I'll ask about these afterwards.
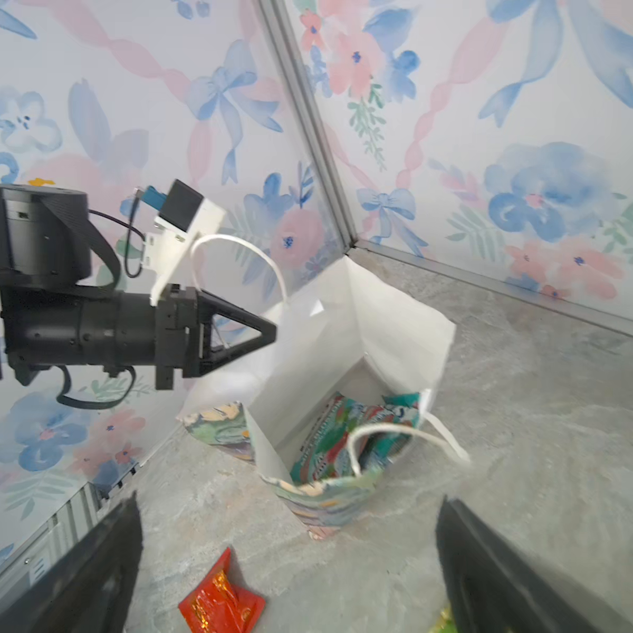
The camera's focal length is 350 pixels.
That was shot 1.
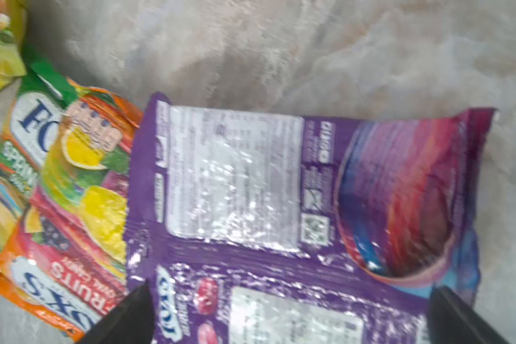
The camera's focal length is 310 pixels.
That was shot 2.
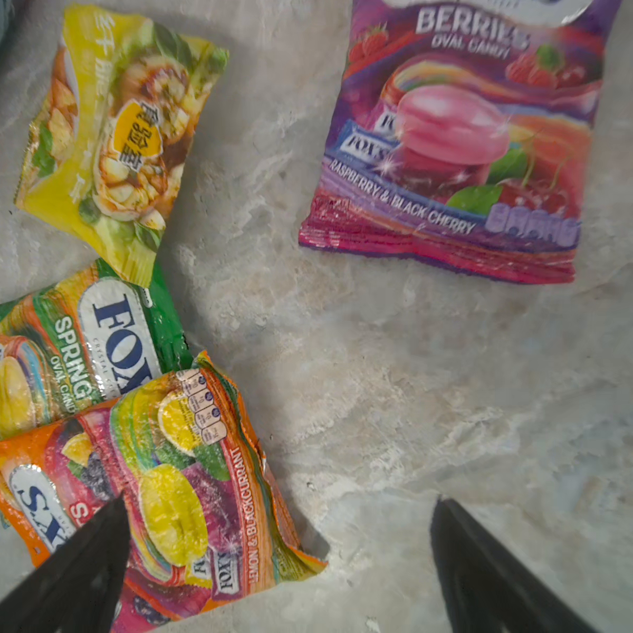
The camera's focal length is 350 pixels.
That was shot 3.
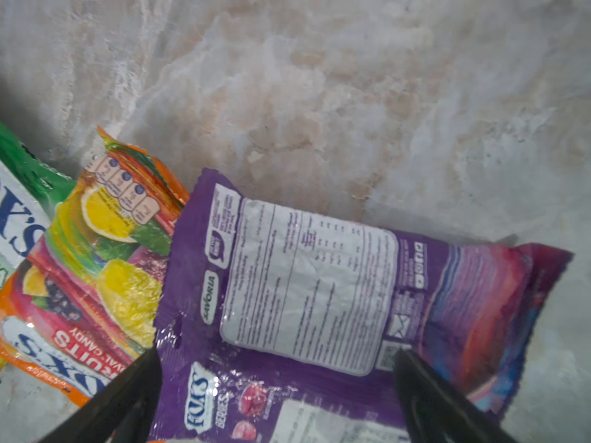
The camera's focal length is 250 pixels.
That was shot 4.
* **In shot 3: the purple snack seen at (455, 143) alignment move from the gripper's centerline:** Right 82mm, up 81mm.
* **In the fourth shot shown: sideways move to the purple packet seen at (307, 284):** Right 12mm.
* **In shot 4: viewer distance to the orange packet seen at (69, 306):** 123mm.
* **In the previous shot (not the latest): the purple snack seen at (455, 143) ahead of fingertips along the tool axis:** 117mm.
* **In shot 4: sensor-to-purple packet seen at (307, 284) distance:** 92mm.
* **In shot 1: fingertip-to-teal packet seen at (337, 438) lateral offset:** Right 62mm.
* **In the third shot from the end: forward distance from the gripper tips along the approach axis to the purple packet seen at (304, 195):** 41mm.
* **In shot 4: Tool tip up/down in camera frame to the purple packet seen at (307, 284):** Up.
